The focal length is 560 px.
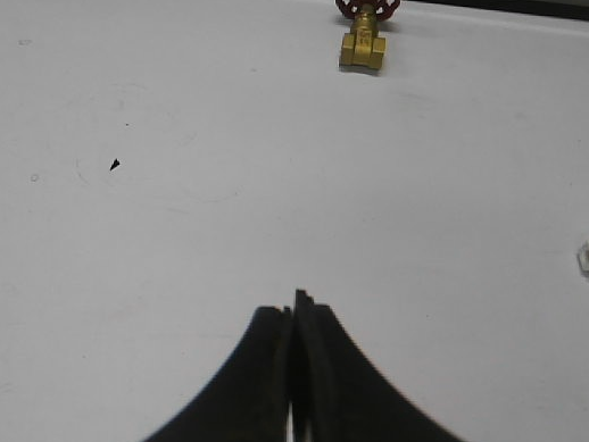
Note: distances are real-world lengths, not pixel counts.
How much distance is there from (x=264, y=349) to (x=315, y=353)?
0.033ft

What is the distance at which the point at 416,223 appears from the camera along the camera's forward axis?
0.365 m

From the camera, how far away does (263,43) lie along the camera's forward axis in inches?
17.89

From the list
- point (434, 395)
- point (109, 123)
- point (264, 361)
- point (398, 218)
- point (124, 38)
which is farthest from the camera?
point (124, 38)

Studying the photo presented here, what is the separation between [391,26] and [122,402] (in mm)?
363

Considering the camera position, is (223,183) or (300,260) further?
(223,183)

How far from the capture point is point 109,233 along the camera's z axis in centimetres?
34.6

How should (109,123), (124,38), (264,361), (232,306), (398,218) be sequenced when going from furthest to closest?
(124,38) → (109,123) → (398,218) → (232,306) → (264,361)

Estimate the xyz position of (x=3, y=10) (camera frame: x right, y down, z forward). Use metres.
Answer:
(-0.237, -0.171, 0.455)

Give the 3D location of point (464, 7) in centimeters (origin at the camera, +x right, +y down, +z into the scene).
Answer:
(15.1, -19.0, 49.7)

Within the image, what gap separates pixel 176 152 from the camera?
38.5cm

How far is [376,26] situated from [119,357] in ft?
1.018

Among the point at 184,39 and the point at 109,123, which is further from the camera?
the point at 184,39

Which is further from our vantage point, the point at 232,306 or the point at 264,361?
the point at 232,306

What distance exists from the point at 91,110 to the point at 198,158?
3.52 inches

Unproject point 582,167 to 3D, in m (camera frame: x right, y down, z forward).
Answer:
(0.205, -0.038, 0.401)

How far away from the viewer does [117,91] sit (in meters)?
0.414

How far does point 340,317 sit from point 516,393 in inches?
4.04

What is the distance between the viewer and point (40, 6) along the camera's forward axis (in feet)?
1.514

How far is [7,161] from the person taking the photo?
37.1cm

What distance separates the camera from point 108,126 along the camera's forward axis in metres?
0.394

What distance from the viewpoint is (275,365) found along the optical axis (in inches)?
3.74

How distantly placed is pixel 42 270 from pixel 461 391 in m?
0.247
